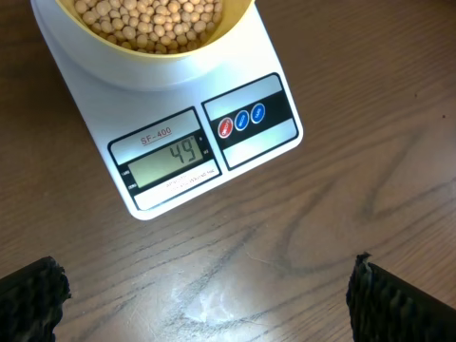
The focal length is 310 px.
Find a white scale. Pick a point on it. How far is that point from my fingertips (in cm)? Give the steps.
Where the fingertips would meet: pixel (206, 280), depth ≈ 9.5 cm
White scale: pixel (191, 119), depth ≈ 22.4 cm
Forward = object depth − fingertip depth = 22.4 − 9.5 = 12.9 cm
Right of the fingertips ≈ -1.2 cm
Down from the fingertips ≈ -7.2 cm
Distance = √(forward² + right² + down²) = √(12.9² + (-1.2)² + (-7.2)²) = 14.8 cm
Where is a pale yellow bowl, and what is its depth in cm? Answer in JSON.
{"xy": [227, 23], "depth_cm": 18.2}
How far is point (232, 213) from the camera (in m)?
0.253
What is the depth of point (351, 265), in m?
0.280
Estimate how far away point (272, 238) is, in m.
0.261
